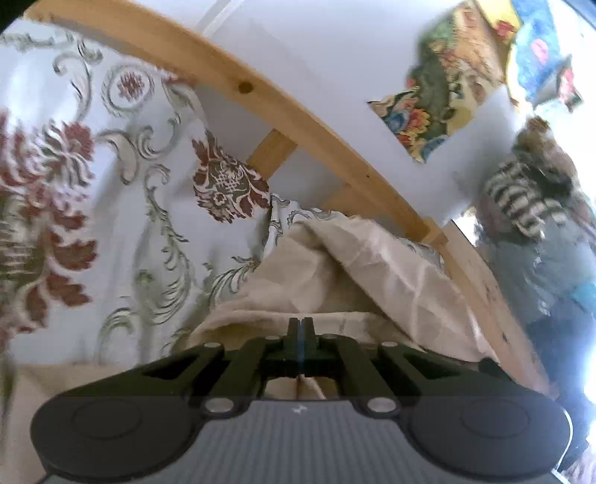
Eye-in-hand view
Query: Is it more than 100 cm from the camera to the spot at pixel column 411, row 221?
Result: No
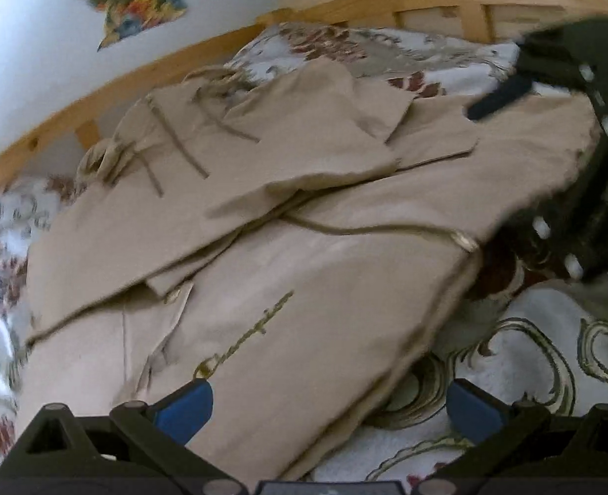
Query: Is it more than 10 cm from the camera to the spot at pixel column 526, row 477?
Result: No
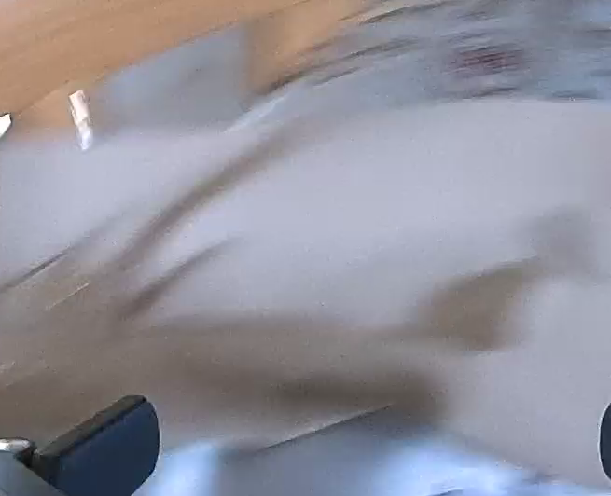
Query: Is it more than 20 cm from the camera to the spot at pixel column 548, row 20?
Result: Yes
